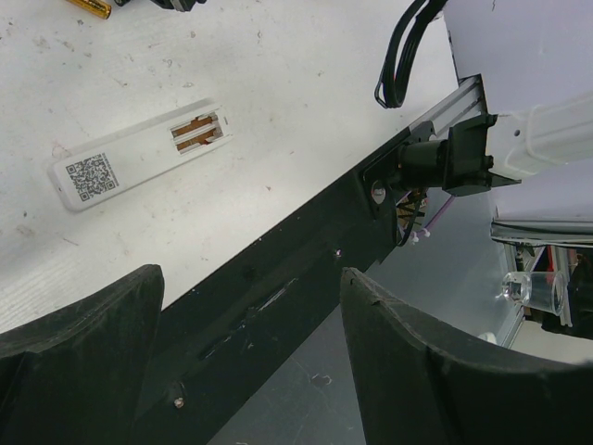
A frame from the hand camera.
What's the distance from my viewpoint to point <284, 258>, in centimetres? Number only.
42.5
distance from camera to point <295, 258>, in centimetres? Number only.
43.5
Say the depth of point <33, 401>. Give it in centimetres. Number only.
6.4
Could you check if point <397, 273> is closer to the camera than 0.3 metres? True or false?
false
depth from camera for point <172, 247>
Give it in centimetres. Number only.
33.2
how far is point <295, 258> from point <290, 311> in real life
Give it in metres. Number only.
0.058
